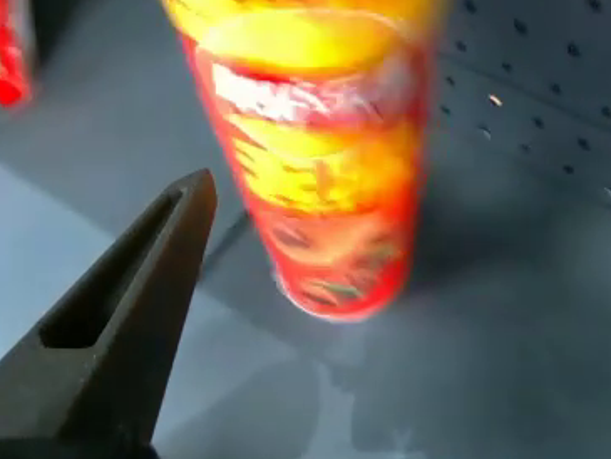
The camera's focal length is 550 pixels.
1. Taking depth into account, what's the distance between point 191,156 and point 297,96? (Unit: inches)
Roughly 8.1 in
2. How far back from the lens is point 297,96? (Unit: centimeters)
Roughly 12.9 cm
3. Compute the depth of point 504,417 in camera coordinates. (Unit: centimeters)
Roughly 23.6 cm
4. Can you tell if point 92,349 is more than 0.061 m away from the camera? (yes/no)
Yes
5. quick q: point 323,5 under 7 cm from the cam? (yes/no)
No
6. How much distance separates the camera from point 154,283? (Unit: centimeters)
Roughly 9.7 cm
